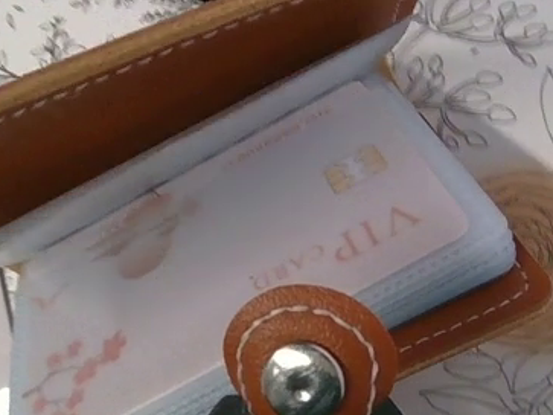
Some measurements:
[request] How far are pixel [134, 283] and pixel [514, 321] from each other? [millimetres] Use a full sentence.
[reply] The direct distance between pixel [134, 283] and pixel [514, 321] works out to 59 millimetres.
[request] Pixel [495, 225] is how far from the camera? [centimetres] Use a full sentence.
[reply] Relative to the camera, pixel [495, 225] sits at a depth of 9.7 centimetres.
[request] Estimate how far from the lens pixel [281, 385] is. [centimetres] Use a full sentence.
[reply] The depth of pixel [281, 385] is 7.3 centimetres.
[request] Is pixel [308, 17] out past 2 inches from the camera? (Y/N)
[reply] Y
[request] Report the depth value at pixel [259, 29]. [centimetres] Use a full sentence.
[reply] The camera sees pixel [259, 29] at a depth of 8.7 centimetres.
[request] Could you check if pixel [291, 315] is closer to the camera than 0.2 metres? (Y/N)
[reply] Y
